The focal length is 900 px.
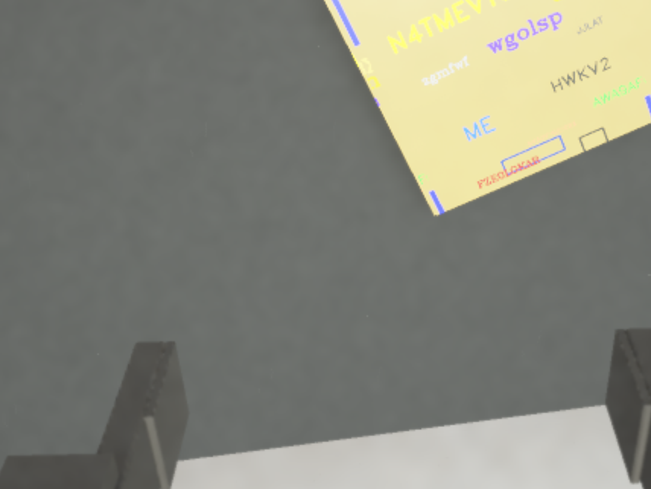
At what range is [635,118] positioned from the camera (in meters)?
0.451

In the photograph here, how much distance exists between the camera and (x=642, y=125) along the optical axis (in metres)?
0.453

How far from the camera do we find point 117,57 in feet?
1.470

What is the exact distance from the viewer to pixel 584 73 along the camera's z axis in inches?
17.29

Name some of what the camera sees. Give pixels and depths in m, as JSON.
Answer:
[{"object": "book", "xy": [513, 32], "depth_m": 0.429}]

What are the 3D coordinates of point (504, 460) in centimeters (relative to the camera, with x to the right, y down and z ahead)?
(16.6, 20.1, 82.6)

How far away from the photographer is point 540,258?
0.507 meters

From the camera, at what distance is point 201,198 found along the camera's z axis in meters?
0.489

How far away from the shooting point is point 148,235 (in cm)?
50.1

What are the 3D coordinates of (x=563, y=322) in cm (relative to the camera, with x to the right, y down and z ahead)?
(14.2, 4.6, 53.1)

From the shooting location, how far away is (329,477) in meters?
0.847
